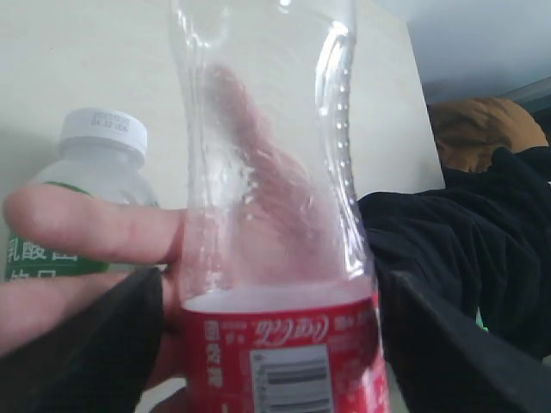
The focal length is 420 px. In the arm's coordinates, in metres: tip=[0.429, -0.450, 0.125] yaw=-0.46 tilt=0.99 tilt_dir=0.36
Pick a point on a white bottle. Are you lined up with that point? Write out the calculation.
White bottle: at (102, 146)
Going straight down, the gripper lands at: (67, 308)
Error right in the image ≈ -0.012 m (measured parallel to the ground, though from here the point appears right of the landing spot)
Error up in the image ≈ 0.072 m
Image right, in the arm's axes = (cos(yaw), sin(yaw)) = (cos(-0.46), sin(-0.46)) = (0.896, -0.444)
Image up, in the arm's axes = (-sin(yaw), cos(yaw)) = (0.444, 0.896)
Move = error right · image right + error up · image up = -0.012 · (0.896, -0.444) + 0.072 · (0.444, 0.896) = (0.021, 0.070) m
Goal = tip + move = (0.429, -0.450) + (0.021, 0.070) = (0.450, -0.380) m
Length of the move = √(0.021² + 0.070²) = 0.073 m
Lined up (within 0.02 m)? 0.073 ≥ 0.02, so no
